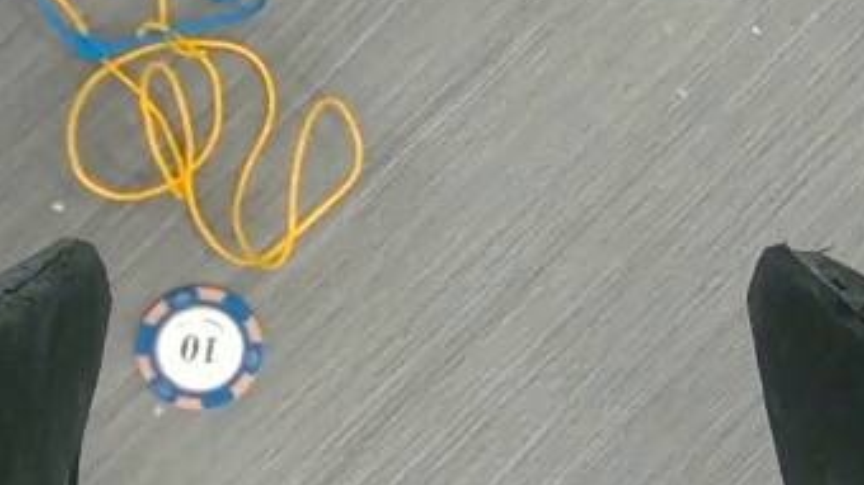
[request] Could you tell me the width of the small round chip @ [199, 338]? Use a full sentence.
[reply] The width of the small round chip @ [199, 338] is 3.9 cm.
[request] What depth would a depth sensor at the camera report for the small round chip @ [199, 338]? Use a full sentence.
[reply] The small round chip @ [199, 338] has a depth from the camera of 35.5 cm.
